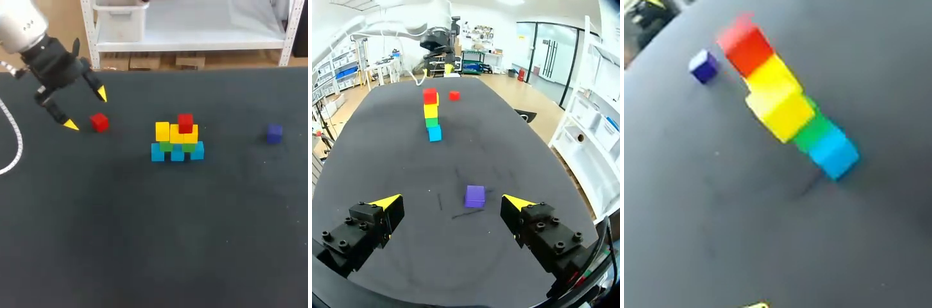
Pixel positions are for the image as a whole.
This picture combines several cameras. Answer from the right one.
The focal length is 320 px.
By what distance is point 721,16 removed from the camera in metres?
0.578

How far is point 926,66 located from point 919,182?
12.2 centimetres

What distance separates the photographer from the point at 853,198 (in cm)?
24.4

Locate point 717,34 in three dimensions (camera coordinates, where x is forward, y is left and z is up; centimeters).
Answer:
(54.0, 12.0, 21.0)

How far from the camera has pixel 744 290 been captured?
0.259 metres

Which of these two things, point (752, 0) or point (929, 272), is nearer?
point (929, 272)

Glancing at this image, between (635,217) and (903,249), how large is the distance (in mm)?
356

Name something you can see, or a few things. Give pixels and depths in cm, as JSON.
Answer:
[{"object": "small purple cube", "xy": [703, 67], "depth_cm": 44.4}]

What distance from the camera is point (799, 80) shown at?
35.0 cm

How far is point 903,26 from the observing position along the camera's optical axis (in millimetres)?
313

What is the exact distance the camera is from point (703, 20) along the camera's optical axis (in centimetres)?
61.9

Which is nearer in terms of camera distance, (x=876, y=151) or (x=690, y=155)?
(x=876, y=151)

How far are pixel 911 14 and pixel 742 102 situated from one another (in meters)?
0.220

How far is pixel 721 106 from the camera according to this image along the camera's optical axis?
40.6 cm

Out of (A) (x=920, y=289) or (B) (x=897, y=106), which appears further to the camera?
(B) (x=897, y=106)

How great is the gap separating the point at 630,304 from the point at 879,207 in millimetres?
326

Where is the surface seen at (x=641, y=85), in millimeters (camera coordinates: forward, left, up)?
(631, 300, 147)

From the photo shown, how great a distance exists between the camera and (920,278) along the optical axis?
0.186 meters
